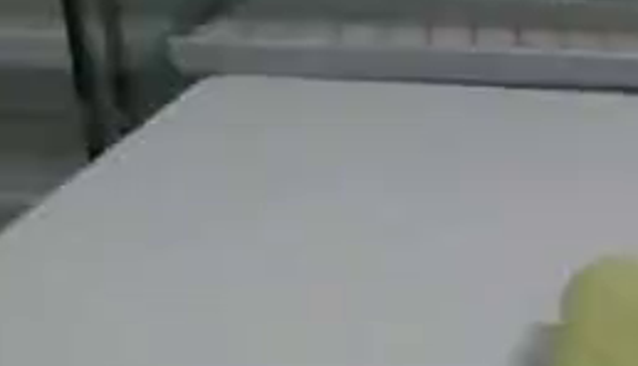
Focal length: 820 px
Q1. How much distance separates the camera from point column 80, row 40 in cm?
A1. It's about 94.2 centimeters away.

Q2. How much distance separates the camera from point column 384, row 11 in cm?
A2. It's about 118.2 centimeters away.

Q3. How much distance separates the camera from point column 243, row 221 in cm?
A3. It's about 38.6 centimeters away.

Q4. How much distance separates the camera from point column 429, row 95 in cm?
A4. It's about 58.1 centimeters away.

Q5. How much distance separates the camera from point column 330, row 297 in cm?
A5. It's about 31.7 centimeters away.

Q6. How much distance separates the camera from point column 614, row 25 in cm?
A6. It's about 110.6 centimeters away.

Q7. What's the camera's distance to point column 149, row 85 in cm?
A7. Point column 149, row 85 sits about 101.1 centimeters away.

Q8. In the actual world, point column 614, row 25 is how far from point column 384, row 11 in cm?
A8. 32.6 centimeters

